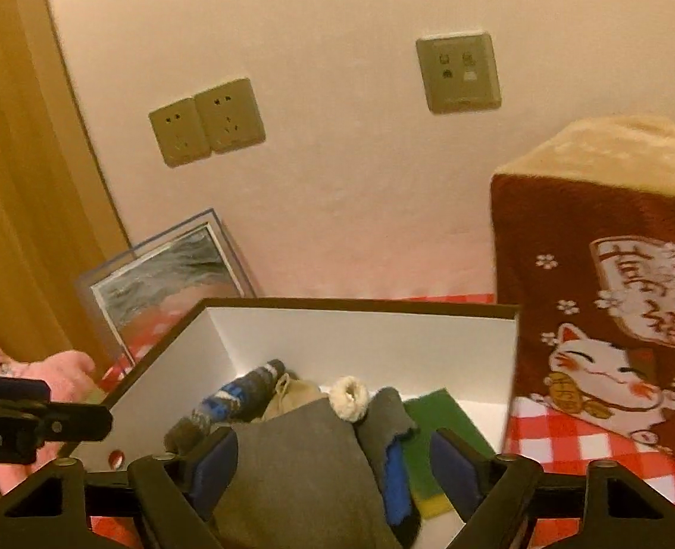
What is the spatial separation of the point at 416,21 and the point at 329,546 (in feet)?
1.698

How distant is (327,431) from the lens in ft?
1.178

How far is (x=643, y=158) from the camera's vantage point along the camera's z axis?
0.270 meters

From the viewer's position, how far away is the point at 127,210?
67.7 centimetres

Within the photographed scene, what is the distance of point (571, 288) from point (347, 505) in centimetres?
24.0

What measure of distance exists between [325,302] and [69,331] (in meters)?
0.413

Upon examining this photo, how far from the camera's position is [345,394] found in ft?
1.200

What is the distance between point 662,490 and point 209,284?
1.904 feet

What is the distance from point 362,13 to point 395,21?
0.039m

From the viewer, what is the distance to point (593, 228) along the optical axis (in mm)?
275

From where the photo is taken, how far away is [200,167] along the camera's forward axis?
60.4 cm

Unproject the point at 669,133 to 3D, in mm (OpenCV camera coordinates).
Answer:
(292, -135, 300)

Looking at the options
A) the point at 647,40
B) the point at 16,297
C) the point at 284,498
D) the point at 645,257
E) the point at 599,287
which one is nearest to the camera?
the point at 645,257

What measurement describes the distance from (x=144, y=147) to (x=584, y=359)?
0.628m

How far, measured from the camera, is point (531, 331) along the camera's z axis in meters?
0.358

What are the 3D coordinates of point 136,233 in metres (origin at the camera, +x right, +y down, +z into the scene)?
(-0.337, -0.075, 0.697)

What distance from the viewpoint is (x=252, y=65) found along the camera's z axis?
0.514 metres

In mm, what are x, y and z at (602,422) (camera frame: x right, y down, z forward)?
(236, 124, 329)

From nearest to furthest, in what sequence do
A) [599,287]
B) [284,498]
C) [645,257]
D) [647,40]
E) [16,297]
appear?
[645,257], [599,287], [284,498], [647,40], [16,297]

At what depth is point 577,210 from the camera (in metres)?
0.278

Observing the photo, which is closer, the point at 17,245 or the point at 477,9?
the point at 477,9

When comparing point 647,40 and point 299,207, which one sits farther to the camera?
point 299,207

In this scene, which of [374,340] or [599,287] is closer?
[599,287]
